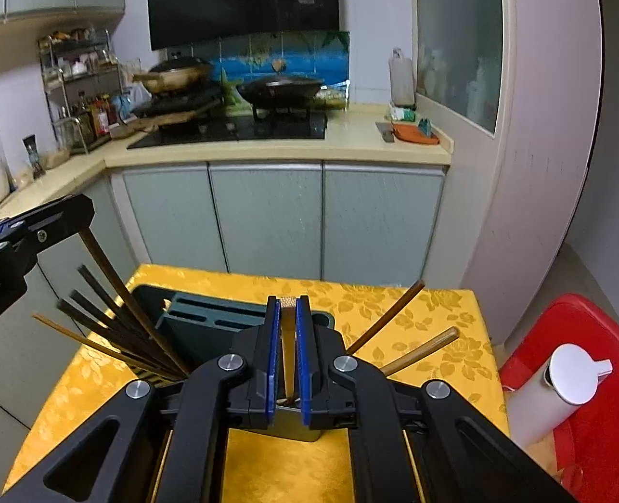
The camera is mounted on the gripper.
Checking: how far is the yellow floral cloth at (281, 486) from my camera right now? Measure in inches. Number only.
10.0

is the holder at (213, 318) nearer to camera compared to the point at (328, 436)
Yes

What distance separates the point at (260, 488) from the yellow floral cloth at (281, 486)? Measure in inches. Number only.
0.9

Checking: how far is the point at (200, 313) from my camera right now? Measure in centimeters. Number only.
25.4

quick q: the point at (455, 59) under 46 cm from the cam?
No

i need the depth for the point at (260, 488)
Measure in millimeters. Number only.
250

